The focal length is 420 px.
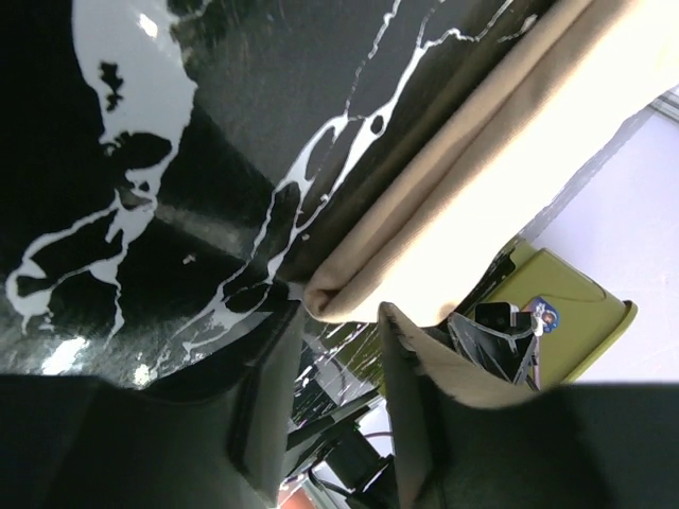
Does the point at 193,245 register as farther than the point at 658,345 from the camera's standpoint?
No

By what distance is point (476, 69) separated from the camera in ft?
0.416

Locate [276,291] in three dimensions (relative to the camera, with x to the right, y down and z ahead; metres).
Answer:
(-0.021, 0.011, 0.135)

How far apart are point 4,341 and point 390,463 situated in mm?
577

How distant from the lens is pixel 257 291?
0.125 metres

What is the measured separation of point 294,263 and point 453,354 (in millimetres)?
57

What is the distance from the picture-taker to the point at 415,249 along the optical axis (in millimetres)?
143

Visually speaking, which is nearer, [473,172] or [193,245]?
[193,245]

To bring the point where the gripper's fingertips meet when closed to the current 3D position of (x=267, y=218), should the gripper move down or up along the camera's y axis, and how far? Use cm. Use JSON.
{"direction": "up", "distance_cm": 2.9}

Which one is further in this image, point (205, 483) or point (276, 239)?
point (276, 239)

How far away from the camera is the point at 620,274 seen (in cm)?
75.5

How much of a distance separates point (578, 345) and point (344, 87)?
22.36 inches

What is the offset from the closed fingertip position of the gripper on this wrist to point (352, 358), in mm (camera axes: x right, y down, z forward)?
(11, 56, 159)

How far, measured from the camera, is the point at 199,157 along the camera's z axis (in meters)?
0.074

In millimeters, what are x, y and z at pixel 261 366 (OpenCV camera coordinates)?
(-17, 23, 89)

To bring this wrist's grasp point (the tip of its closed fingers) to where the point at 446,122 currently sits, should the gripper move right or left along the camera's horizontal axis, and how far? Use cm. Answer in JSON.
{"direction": "right", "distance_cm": 3.6}

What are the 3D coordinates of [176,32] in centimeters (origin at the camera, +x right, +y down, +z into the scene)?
(-2.3, -3.1, 5.6)

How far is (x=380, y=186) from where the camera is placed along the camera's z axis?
0.444 ft

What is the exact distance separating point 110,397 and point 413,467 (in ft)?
0.203

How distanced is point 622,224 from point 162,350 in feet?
2.861

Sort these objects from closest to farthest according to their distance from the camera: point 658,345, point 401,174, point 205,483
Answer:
point 205,483 → point 401,174 → point 658,345

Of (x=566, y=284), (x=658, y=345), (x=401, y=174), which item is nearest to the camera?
(x=401, y=174)

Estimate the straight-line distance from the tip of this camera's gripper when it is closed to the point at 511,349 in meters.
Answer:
0.267

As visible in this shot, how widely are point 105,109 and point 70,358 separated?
5.7cm

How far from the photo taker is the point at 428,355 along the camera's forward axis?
0.094 metres

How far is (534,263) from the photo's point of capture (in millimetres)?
592

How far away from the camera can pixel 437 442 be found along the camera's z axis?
0.203 ft
